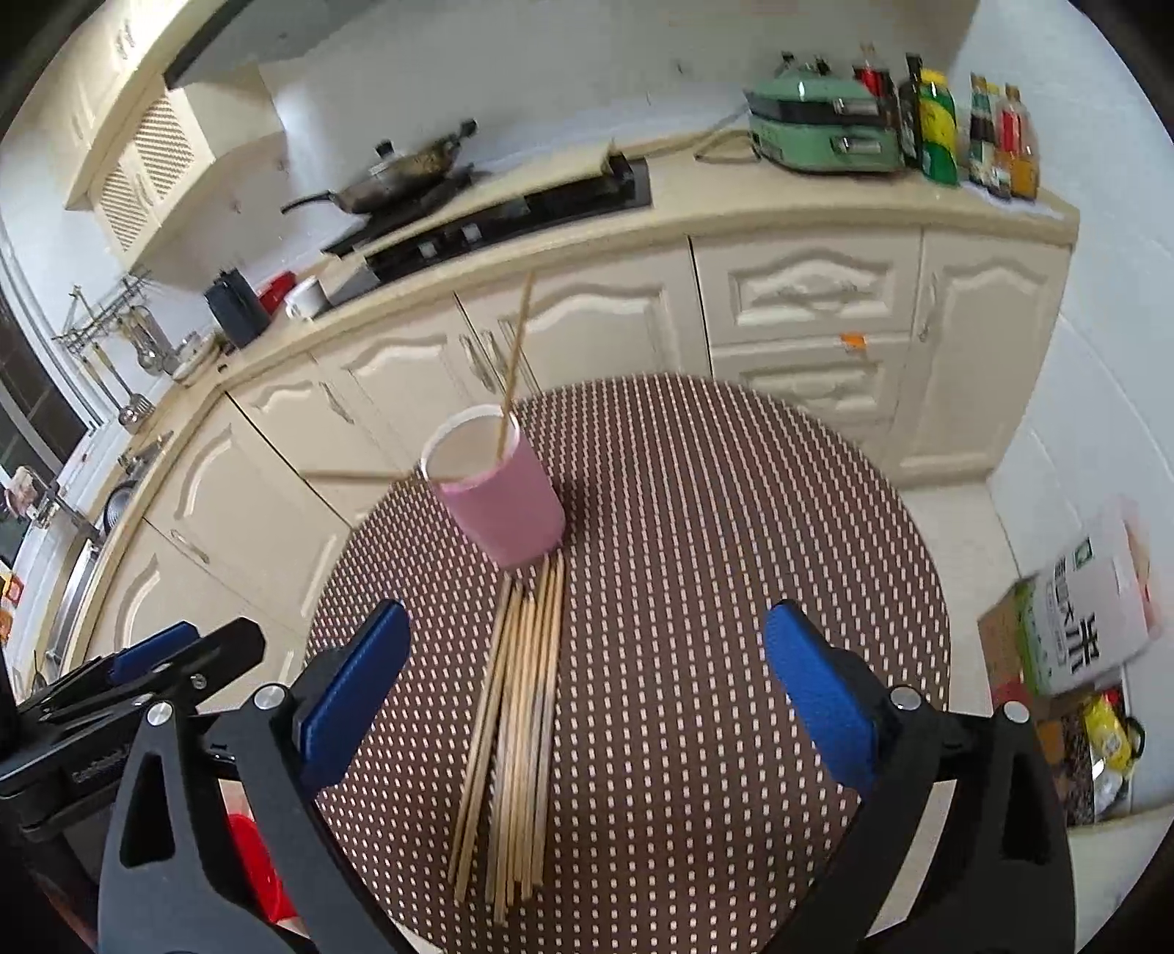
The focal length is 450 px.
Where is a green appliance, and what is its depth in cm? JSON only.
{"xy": [813, 120], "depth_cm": 49.4}
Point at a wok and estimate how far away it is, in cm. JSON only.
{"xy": [401, 177], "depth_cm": 70.5}
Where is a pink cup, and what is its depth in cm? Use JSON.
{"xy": [507, 508], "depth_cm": 31.8}
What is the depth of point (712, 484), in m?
0.366
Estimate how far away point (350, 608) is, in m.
0.391
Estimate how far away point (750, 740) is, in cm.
23.1
